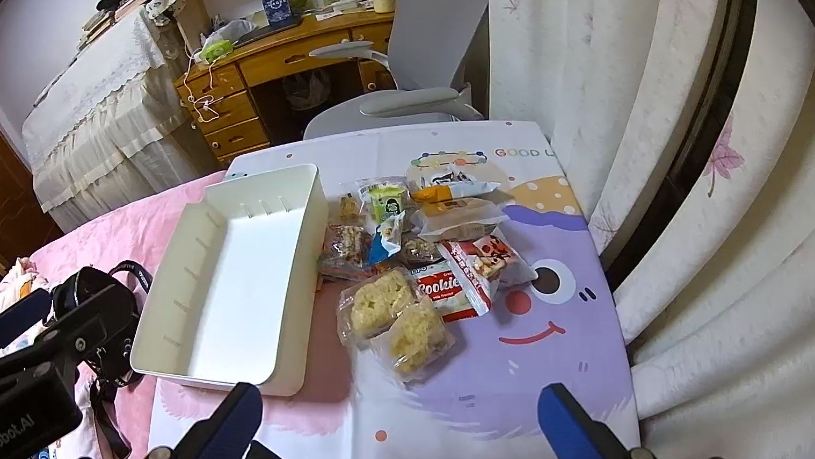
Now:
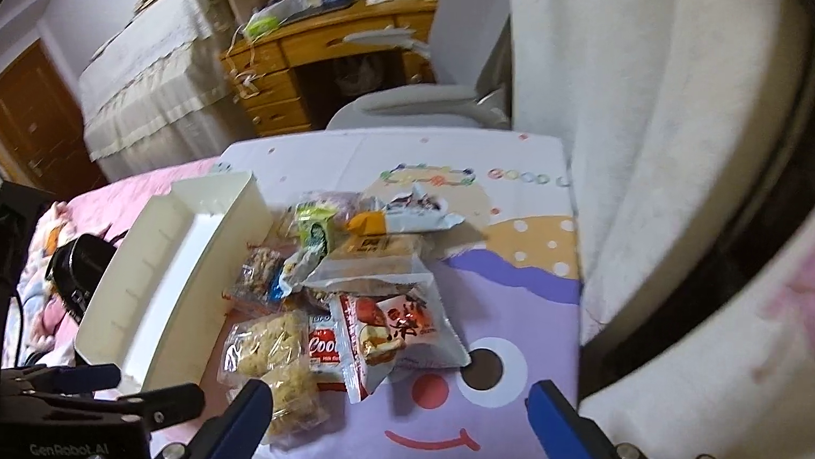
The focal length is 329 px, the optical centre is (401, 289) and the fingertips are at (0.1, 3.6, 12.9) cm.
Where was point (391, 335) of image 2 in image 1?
[494, 260]
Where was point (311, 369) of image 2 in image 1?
[434, 305]
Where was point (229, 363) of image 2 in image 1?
[345, 326]
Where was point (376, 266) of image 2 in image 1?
[470, 215]
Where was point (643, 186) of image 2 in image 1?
[632, 142]
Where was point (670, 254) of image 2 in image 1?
[651, 176]
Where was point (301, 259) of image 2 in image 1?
[393, 225]
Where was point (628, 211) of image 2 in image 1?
[623, 157]
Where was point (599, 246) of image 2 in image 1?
[598, 187]
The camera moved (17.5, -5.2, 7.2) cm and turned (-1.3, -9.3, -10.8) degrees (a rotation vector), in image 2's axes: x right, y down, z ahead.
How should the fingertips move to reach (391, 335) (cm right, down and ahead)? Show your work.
Match in image 1: (494, 260)
Lens distortion: small
Corrected for the turn = (494, 260) rotated by (1.3, 9.3, 10.8) degrees = (560, 275)
Parallax in x = 560 - 391 = 169 px
Pixels from centre = 560 - 401 = 159 px
Depth = (focal length * move right - pixels from centre * move ahead) / parallax = (329 * 17.5 - 159 * 7.2) / 169 = (5757.5 - 1144.8) / 169 = 4612.7 / 169 = 27.3 cm
Right of the camera = (x - centre x) * depth / focal length = (391 - 401) * 27.3 / 329 = -0.8 cm
Down from the camera = (y - centre y) * depth / focal length = (335 - 289) * 27.3 / 329 = 3.8 cm
Offset = (right, down, depth) - fingertips = (-0.8, 3.8, 27.3) - (0.1, 3.6, 12.9) = (-0.9, 0.2, 14.4) cm
If I closed now, would that point be between the fingertips? no
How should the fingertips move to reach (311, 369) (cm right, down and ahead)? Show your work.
Match in image 1: (434, 305)
Lens distortion: small
Corrected for the turn = (434, 305) rotated by (1.3, 9.3, 10.8) degrees = (486, 309)
Parallax in x = 486 - 311 = 175 px
Pixels from centre = 486 - 401 = 85 px
Depth = (focal length * move right - pixels from centre * move ahead) / parallax = (329 * 17.5 - 85 * 7.2) / 175 = (5757.5 - 612) / 175 = 5145.5 / 175 = 29.4 cm
Right of the camera ~ -8.4 cm
Down from the camera ~ 7.5 cm
Offset = (right, down, depth) - fingertips = (-8.4, 7.5, 29.4) - (0.1, 3.6, 12.9) = (-8.5, 3.9, 16.5) cm
If I closed now, would that point be between the fingertips? no
